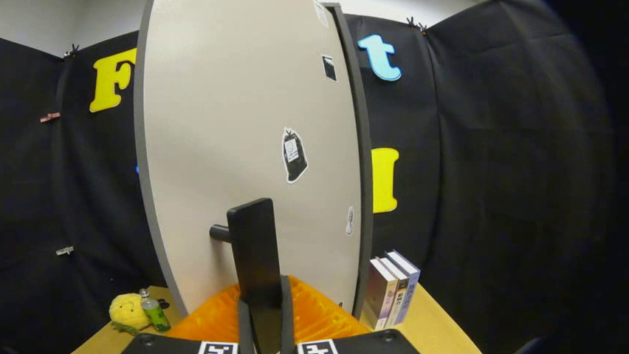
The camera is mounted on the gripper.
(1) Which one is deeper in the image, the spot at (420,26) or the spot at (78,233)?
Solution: the spot at (420,26)
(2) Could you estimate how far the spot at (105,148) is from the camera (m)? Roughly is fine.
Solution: 0.66 metres
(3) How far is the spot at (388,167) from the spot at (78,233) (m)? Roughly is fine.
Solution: 1.34 metres
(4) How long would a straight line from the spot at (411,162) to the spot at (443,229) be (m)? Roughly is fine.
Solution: 0.39 metres
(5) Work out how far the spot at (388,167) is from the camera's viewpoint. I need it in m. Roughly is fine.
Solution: 0.93 metres
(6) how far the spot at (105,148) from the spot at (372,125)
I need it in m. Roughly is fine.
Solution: 1.04 metres
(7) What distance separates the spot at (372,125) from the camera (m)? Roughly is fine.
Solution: 0.90 metres
